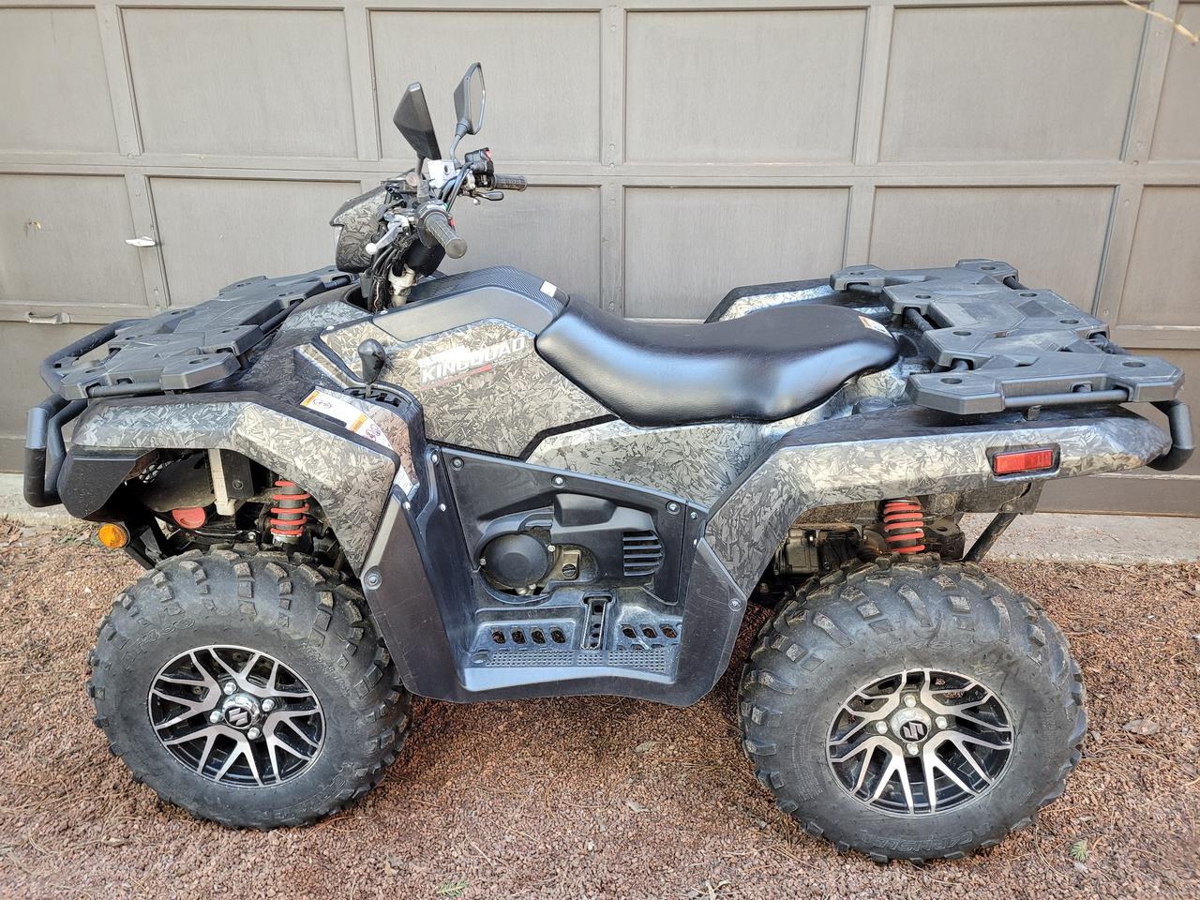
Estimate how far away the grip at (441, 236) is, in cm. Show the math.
Endpoints: (425, 211), (465, 253)
Physical span ≈ 9.9 cm
Apparent span = √((465 - 425)² + (253 - 211)²) = 58 px
Focal length ≈ 900 px
Distance from the camera = focal length × physical span / apparent span = 900 × 9.9 / 58 = 153.6 cm
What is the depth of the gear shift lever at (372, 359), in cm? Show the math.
Endpoints: (365, 339), (373, 384)
Physical span ≈ 8.8 cm
Apparent span = √((373 - 365)² + (384 - 339)²) = 46 px
Distance from the camera = focal length × physical span / apparent span = 900 × 8.8 / 46 = 172.2 cm
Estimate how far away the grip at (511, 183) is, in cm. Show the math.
Endpoints: (494, 181), (528, 184)
Physical span ≈ 8.0 cm
Apparent span = √((528 - 494)² + (184 - 181)²) = 34 px
Distance from the camera = focal length × physical span / apparent span = 900 × 8.0 / 34 = 211.8 cm
